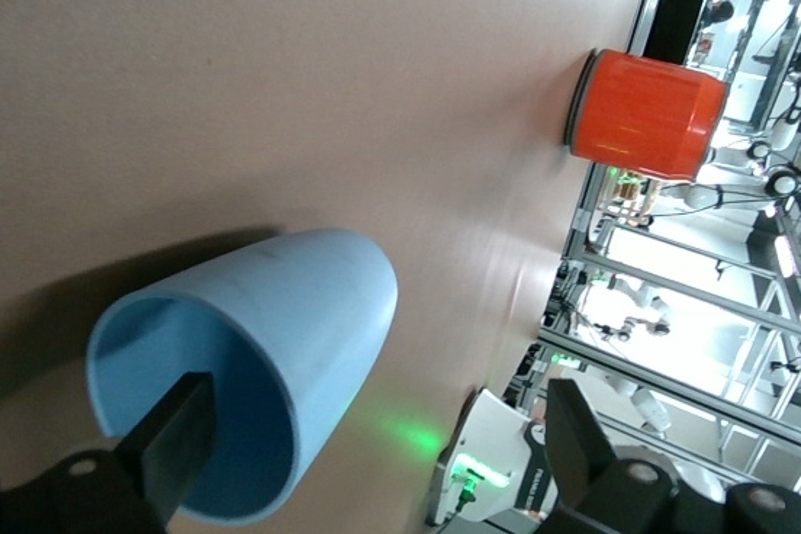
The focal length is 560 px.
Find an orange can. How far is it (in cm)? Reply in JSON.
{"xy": [646, 113], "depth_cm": 79.8}
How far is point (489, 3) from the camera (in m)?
0.410
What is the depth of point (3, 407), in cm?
15.5
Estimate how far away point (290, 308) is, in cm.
17.6
